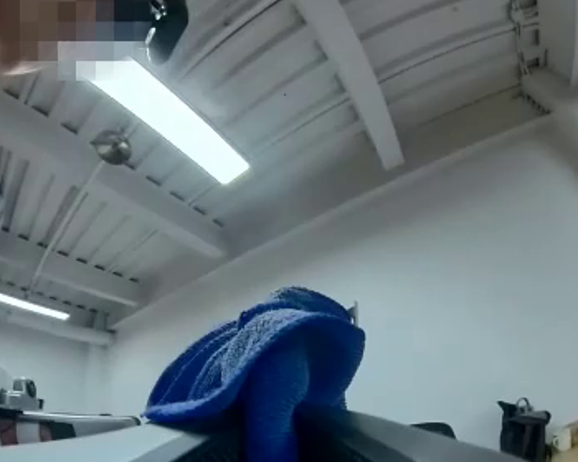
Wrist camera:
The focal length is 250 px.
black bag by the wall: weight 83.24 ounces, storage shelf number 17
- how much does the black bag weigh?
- 83.24 ounces
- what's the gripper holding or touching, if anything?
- a blue cloth
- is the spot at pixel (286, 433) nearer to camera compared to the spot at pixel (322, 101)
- yes
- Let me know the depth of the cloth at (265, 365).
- 8 centimeters
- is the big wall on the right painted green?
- no, the wall is white.
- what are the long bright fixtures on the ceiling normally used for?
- lighting up the room
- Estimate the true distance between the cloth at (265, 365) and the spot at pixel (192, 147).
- 119 centimeters
